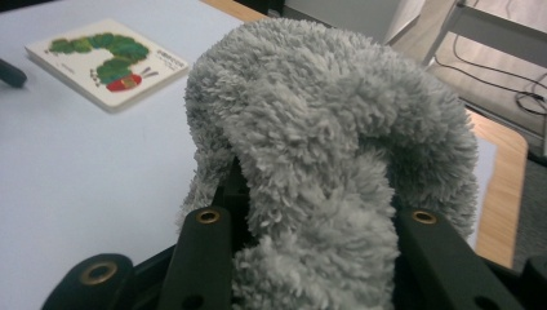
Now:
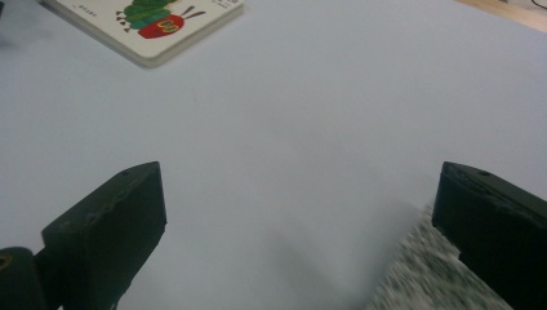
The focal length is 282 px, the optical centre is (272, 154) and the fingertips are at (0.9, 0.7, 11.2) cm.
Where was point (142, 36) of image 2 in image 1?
[109, 90]
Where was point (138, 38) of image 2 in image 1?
[106, 91]
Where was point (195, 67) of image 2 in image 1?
[146, 114]
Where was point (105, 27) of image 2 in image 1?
[81, 82]
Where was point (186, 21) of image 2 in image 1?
[143, 79]
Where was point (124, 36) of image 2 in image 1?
[95, 90]
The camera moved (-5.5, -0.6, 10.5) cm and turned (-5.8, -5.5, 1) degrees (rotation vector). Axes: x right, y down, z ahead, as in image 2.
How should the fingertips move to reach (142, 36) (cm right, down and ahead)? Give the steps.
Match in image 1: (109, 90)
Lens distortion: small
Corrected for the turn = (109, 90) rotated by (5.8, 5.5, -1) degrees = (138, 66)
Parallax in y = 66 − 36 = 30 px
Pixels from centre = 66 − 154 = -88 px
Depth = (focal length × move down − pixels from centre × move ahead) / parallax = (282 × (-0.6) − (-88) × 10.5) / 30 = (-169.2 − (-924)) / 30 = 754.8 / 30 = 25.2 cm
Right of the camera ≈ -11.8 cm
Down from the camera ≈ -10.6 cm
Offset = (right, down, depth) − fingertips = (-11.8, -10.6, 25.2) − (0.9, 0.7, 11.2) = (-12.7, -11.3, 14.0) cm
If I closed now, would that point be between the fingertips? no
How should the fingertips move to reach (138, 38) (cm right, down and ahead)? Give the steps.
Match in image 1: (106, 91)
Lens distortion: small
Corrected for the turn = (106, 91) rotated by (5.8, 5.5, -1) degrees = (136, 67)
Parallax in y = 67 − 38 = 29 px
Pixels from centre = 67 − 154 = -87 px
Depth = (focal length × move down − pixels from centre × move ahead) / parallax = (282 × (-0.6) − (-87) × 10.5) / 29 = (-169.2 − (-913.5)) / 29 = 744.3 / 29 = 25.7 cm
Right of the camera ≈ -12.4 cm
Down from the camera ≈ -10.7 cm
Offset = (right, down, depth) − fingertips = (-12.4, -10.7, 25.7) − (0.9, 0.7, 11.2) = (-13.3, -11.4, 14.5) cm
If I closed now, would that point be between the fingertips? no
